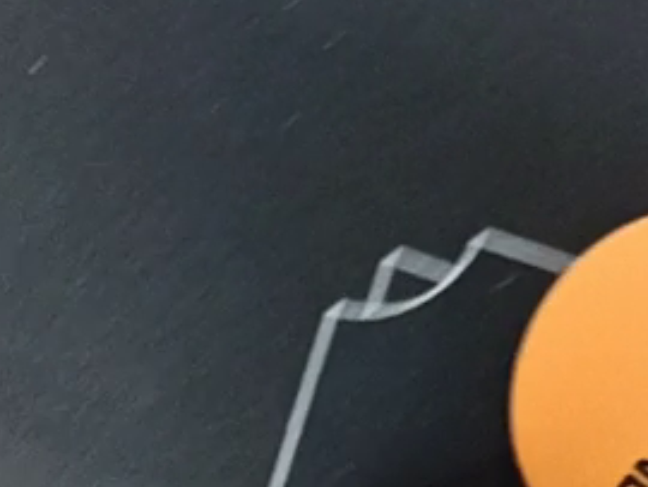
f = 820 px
1. Please tell me the depth of the spot at pixel column 349, row 433 as seen from the camera. Measure in mm. Digits only.
101
2. What's the distance from my viewpoint to the spot at pixel column 73, row 149? Measure in mm. Digits only.
108
3. From the camera, how far is the spot at pixel column 123, row 169? Measure in mm. Digits only.
107
4. What depth does the camera see the spot at pixel column 106, row 245 at? Measure in mm. Digits only.
107
5. What's the depth of the spot at pixel column 574, row 29 in this frame? Measure in mm. Digits only.
97
6. Tell me how far it is between the spot at pixel column 574, row 29 and the spot at pixel column 106, row 245. Measure in mm. Digits only.
67
7. Say whether the spot at pixel column 255, row 281 is located less than 200 mm from the camera that shot this.
yes
8. depth of the spot at pixel column 111, row 469
Measure in mm. Digits only.
107
